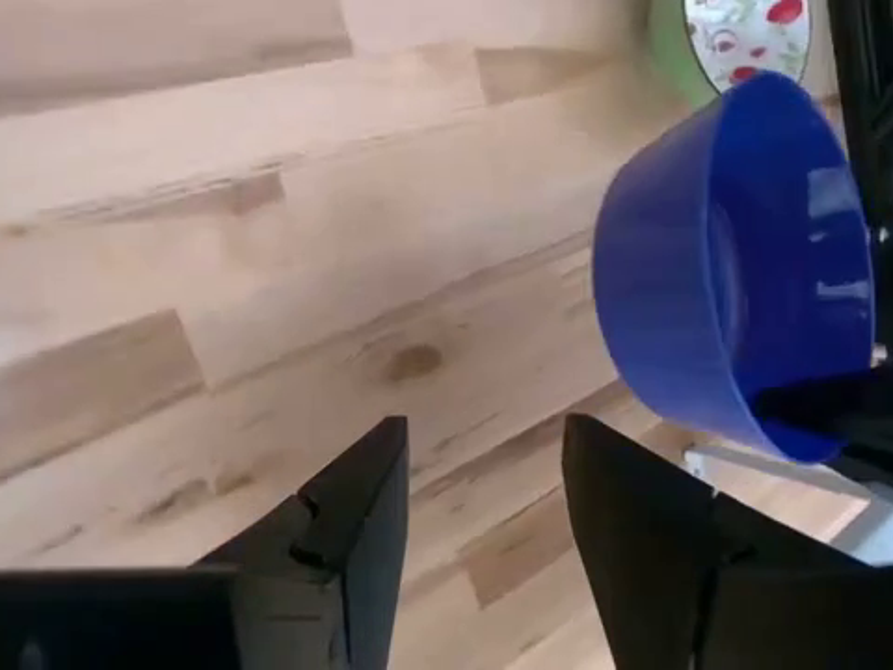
<question>Closer to the jaws, the fruit-patterned mini bowl at 719,38 or is it the blue bowl at 732,242?</question>
<answer>The blue bowl</answer>
